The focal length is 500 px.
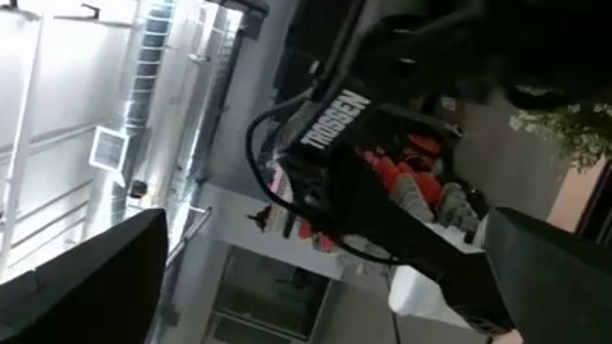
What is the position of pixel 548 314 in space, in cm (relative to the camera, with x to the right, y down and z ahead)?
(4.2, 2.5, 8.9)

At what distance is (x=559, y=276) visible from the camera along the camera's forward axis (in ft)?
0.281

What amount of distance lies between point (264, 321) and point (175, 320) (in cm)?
94.3

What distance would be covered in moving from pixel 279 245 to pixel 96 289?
5.356 meters

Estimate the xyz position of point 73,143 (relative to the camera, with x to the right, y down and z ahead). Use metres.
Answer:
(-1.887, -0.228, 3.866)

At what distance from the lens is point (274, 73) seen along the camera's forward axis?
5.060m

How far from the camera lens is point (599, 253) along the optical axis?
0.275ft

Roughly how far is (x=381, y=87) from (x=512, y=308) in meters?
0.203

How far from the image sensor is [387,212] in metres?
0.522

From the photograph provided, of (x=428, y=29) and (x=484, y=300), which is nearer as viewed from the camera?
(x=428, y=29)

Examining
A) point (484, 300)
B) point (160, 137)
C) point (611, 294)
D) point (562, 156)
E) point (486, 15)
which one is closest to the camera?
point (611, 294)

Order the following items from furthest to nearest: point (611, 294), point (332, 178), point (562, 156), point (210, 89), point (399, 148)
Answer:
point (210, 89), point (399, 148), point (562, 156), point (332, 178), point (611, 294)

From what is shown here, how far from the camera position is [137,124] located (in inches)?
166.56

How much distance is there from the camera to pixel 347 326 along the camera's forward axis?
5348 mm

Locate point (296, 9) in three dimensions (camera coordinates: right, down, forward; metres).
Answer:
(-0.105, -1.633, 4.859)

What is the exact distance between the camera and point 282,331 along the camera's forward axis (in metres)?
5.286

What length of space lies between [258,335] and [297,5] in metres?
3.455

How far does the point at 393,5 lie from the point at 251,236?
5.227 meters

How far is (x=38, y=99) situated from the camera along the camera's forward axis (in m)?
3.270

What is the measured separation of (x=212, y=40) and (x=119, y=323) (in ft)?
16.632

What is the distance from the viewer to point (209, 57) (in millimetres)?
4910

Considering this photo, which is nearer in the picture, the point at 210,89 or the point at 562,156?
the point at 562,156

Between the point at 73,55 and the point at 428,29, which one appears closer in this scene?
the point at 428,29
